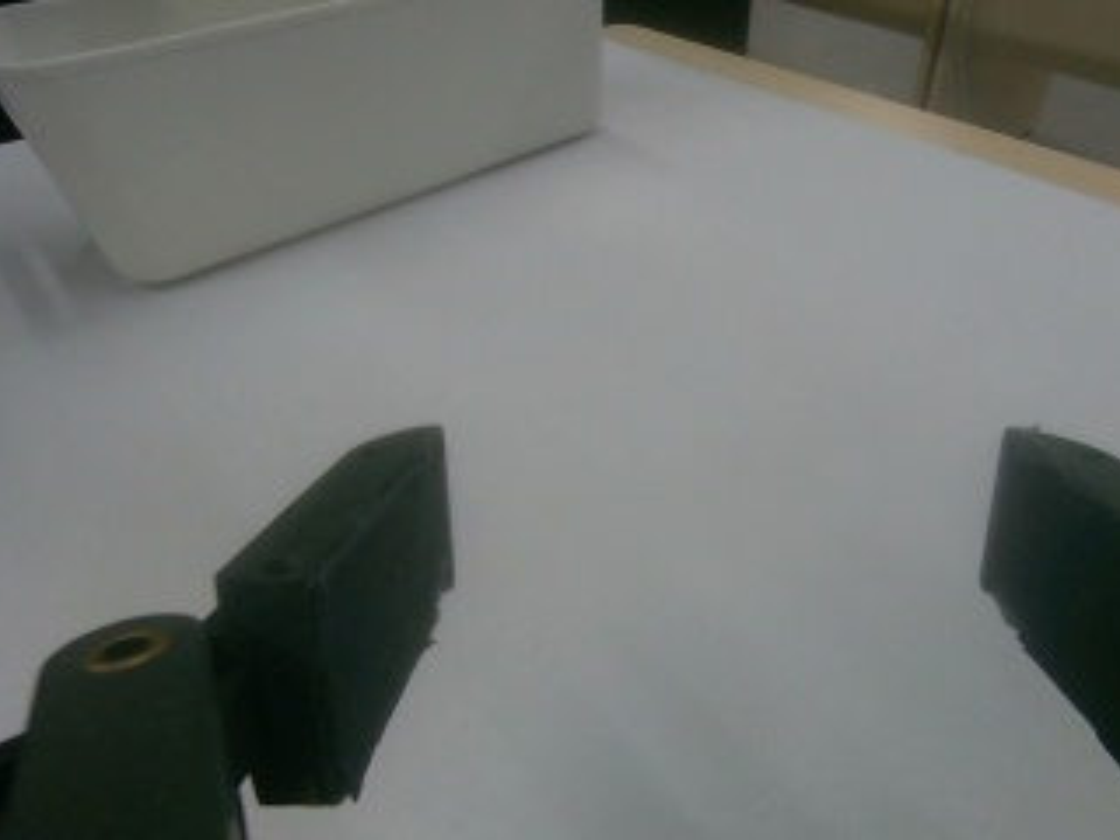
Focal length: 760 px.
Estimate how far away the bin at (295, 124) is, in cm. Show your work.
Actual span ≈ 23.6 cm
Edge pixels: (29, 141), (561, 141)
Apparent span = 561 - 29 = 532 px
Distance from the camera = focal length · actual span / apparent span = 760 · 23.6 / 532 = 33.7 cm
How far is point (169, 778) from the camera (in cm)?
4.8
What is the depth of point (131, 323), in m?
0.31
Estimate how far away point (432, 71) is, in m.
0.35
